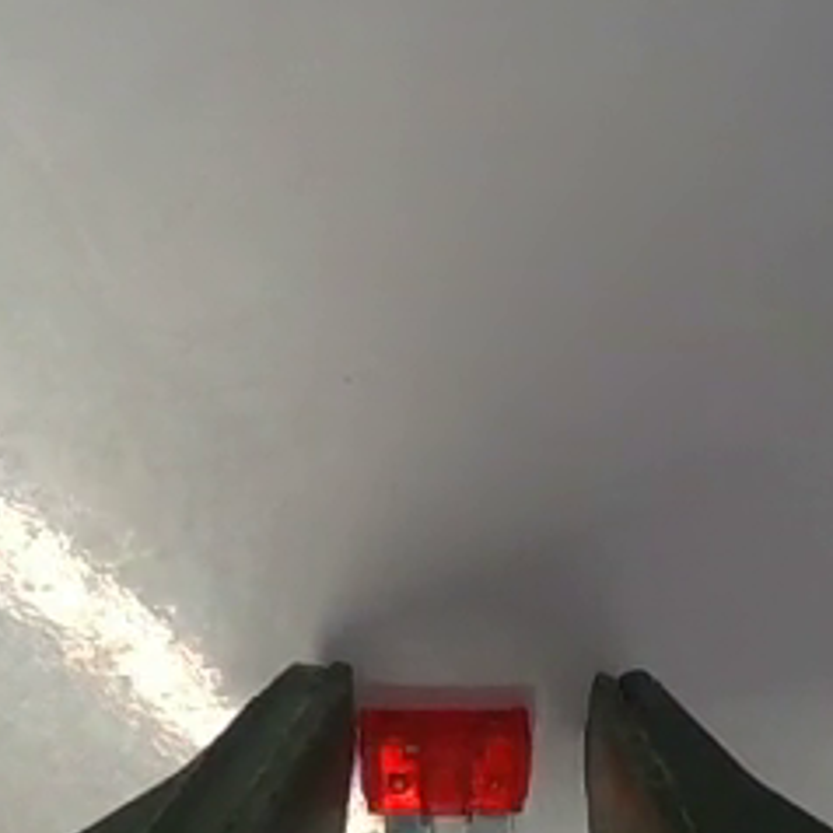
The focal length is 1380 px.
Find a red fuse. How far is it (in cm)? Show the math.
Pixel: (439, 750)
Edges: (444, 691), (444, 817)
Size in pixels = 817 - 691 = 126 px
True size: about 1.4 cm
Distance from the camera = focal length * true size / size in pixels = 1380 * 1.4 / 126 = 15.3 cm
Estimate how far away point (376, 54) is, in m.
0.126
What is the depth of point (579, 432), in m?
0.140
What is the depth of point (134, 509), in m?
0.143
